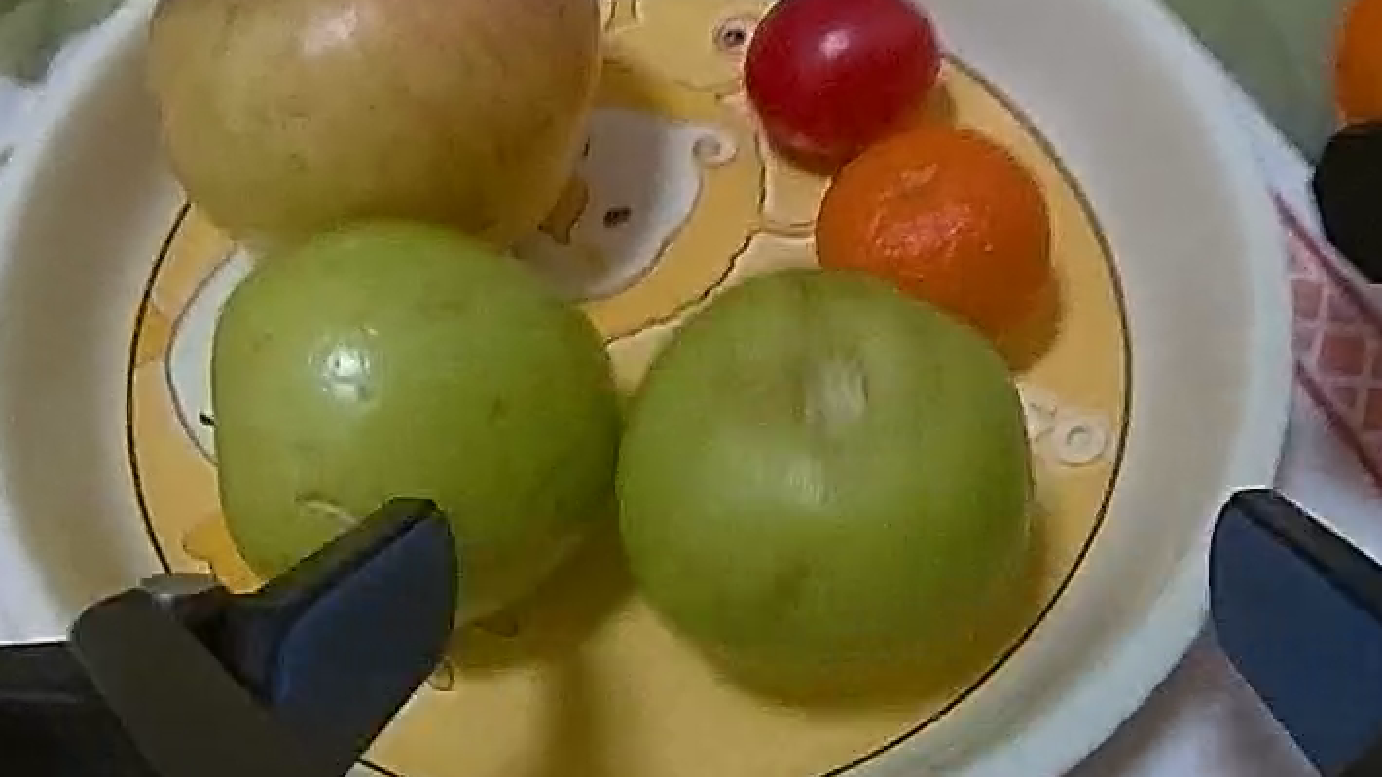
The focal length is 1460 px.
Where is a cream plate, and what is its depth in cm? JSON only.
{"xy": [571, 744], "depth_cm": 18.6}
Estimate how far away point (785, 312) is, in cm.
17.5
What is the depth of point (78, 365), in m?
0.206
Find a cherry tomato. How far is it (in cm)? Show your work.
Location: (841, 59)
Edges: (761, 120), (913, 6)
Size in pixels = sqrt((913 - 761)^2 + (120 - 6)^2) = 190 px
Physical size: about 3.2 cm
Depth = focal length * physical size / size in pixels = 1460 * 3.2 / 190 = 24.6 cm
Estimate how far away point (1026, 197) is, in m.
0.216
